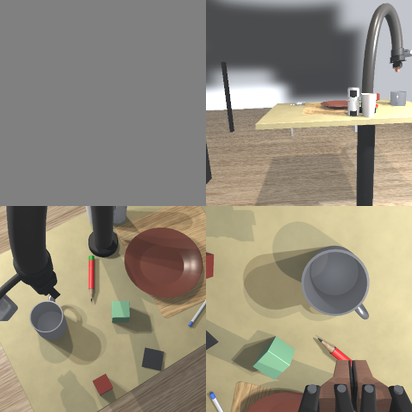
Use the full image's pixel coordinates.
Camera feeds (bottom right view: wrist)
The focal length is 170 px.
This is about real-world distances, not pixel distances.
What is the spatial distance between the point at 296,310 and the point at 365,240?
0.548ft

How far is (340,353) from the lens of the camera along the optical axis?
0.334 m

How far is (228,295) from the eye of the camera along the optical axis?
328mm

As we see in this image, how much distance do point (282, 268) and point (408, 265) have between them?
20.9 centimetres

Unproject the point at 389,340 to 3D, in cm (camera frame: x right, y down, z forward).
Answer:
(16.1, 6.2, 32.4)

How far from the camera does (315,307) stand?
0.746 ft

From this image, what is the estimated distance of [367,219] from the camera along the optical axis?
25.0 cm

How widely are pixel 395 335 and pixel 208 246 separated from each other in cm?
35.6

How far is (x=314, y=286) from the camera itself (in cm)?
28.5

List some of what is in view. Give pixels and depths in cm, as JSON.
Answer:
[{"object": "cube", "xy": [274, 358], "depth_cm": 31.3}, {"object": "marker", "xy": [334, 351], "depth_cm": 33.0}, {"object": "mug", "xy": [336, 282], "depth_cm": 29.0}]

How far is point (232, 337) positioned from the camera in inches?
14.28

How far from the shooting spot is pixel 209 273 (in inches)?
12.03

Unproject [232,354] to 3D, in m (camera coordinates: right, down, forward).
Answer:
(-0.150, 0.091, 0.379)

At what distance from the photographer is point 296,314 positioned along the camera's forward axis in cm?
32.7
